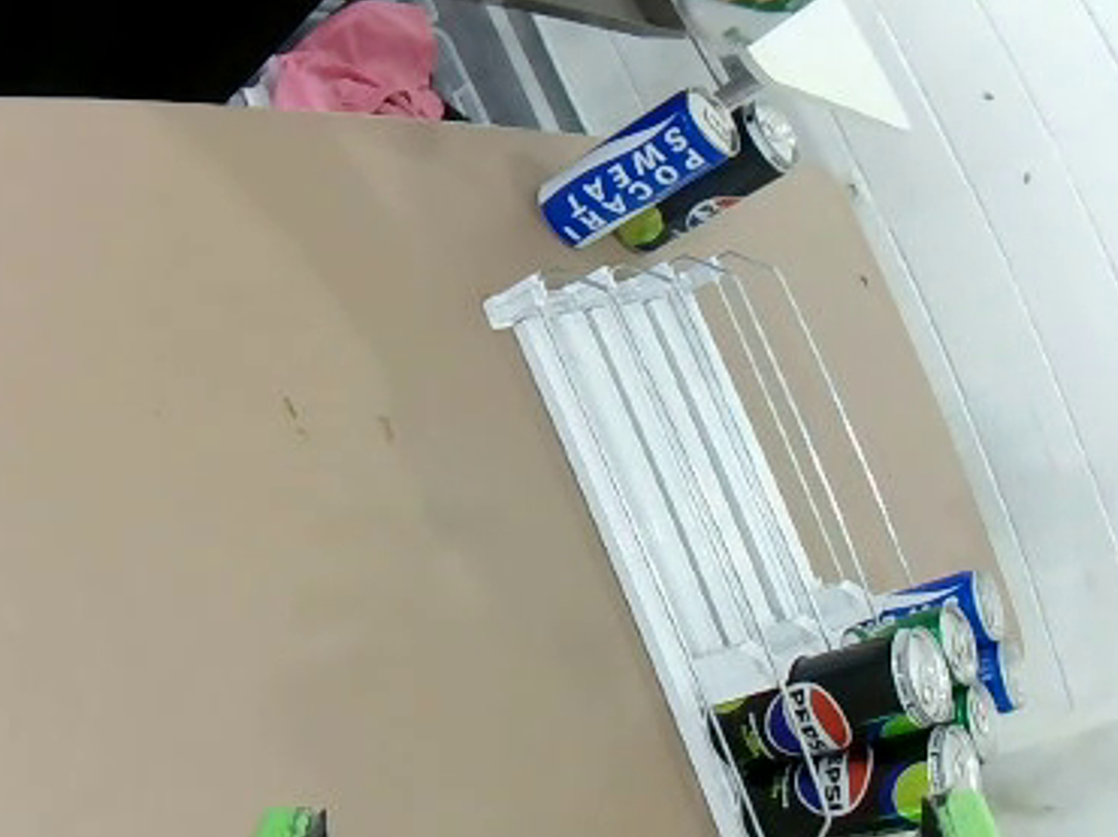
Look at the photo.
Width-wise, the can at (681, 140) comes in at five centimetres.
Lengthwise, the can at (681, 140) comes in at around fourteen centimetres.
Given the can at (681, 140) and the rack at (693, 400), the farther one from the lens is the rack.
In the real scene, the can at (681, 140) and the rack at (693, 400) are separated by nineteen centimetres, point to point.
